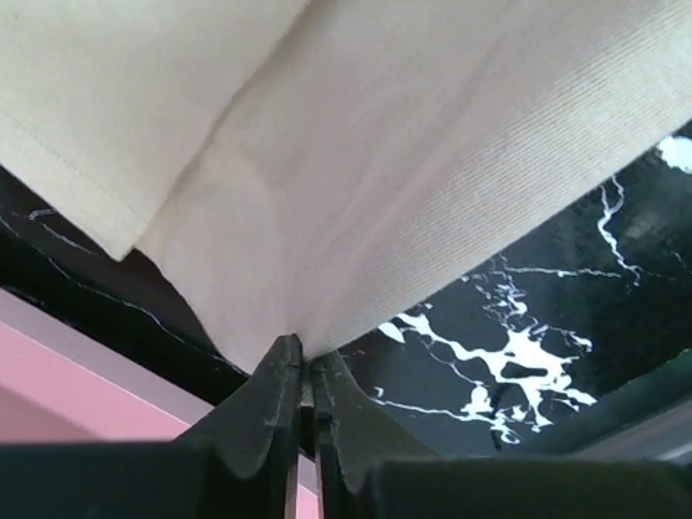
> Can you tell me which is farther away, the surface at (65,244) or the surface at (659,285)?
surface at (65,244)
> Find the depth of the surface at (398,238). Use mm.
124
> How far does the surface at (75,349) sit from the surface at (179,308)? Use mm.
50
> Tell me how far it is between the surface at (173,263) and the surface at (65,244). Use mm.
60
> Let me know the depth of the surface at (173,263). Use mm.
218
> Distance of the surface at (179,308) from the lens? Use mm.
250
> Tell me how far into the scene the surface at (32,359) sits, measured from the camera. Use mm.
250
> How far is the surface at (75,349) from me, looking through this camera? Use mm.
247
